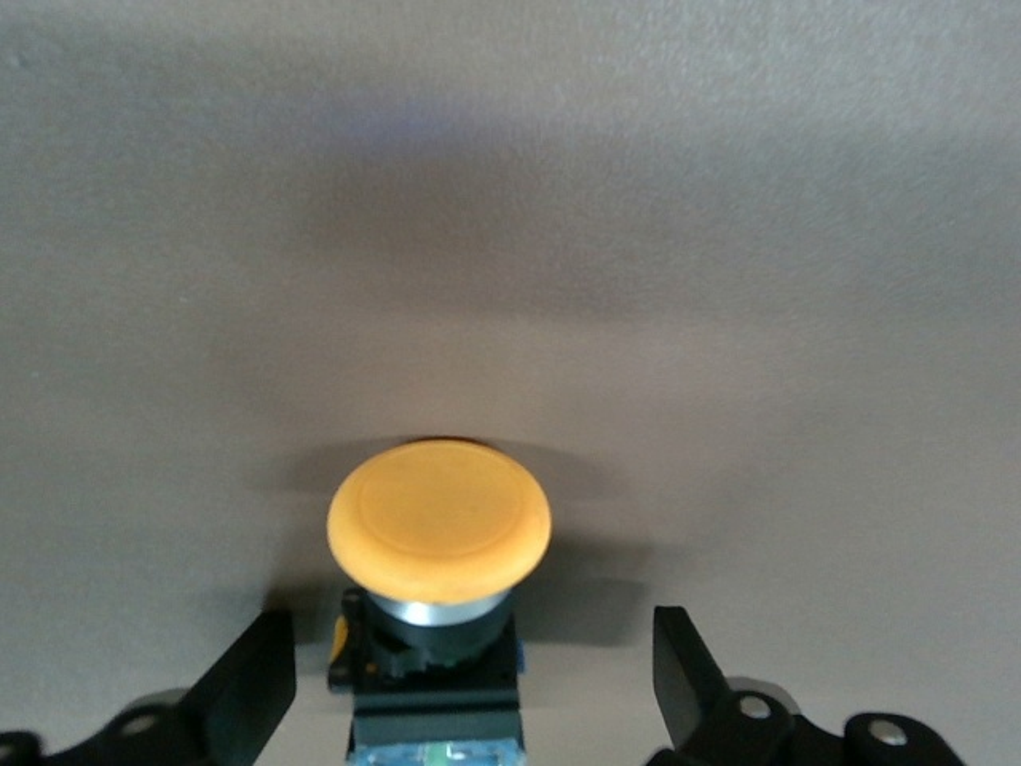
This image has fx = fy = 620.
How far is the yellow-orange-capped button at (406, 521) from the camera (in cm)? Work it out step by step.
Real size ≈ 3.9 cm
Edge pixels: (327, 521), (549, 521)
Size in pixels = 549 − 327 = 222 px
Distance = focal length × real size / size in pixels = 620 × 3.9 / 222 = 10.9 cm
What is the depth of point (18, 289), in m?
0.102
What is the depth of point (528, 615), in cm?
14.9
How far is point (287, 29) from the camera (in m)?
0.090
